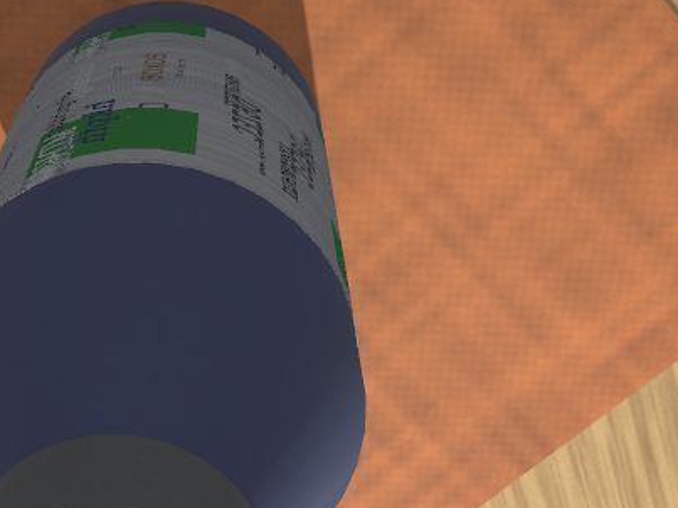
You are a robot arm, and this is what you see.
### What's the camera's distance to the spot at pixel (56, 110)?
7.8 inches

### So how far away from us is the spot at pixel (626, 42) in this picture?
9.9 inches

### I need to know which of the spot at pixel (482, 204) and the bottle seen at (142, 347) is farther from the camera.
the spot at pixel (482, 204)

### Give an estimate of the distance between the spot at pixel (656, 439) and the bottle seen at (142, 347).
6.6 inches

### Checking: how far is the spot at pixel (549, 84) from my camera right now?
10.0 inches

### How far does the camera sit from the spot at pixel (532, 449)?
11.2 inches

